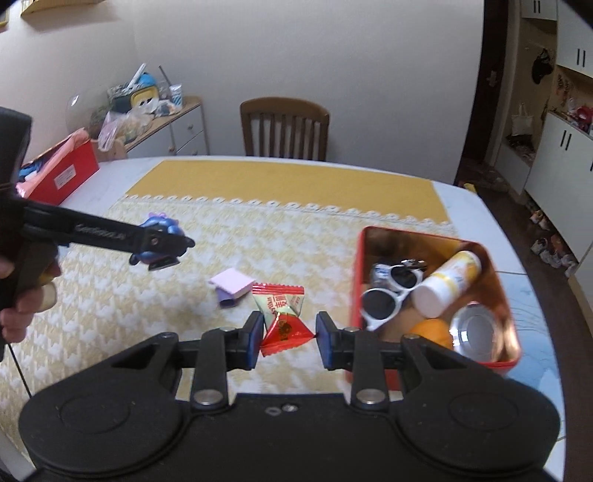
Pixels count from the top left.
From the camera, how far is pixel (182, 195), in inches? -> Approximately 20.0 in.
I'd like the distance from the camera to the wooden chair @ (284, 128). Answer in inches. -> Approximately 44.8 in.
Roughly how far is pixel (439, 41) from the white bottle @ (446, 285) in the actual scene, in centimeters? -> Approximately 113.8 cm.
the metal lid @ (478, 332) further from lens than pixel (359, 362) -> Yes.
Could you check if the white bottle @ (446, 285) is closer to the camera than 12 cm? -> No.
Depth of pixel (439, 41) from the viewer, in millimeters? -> Approximately 767 mm.
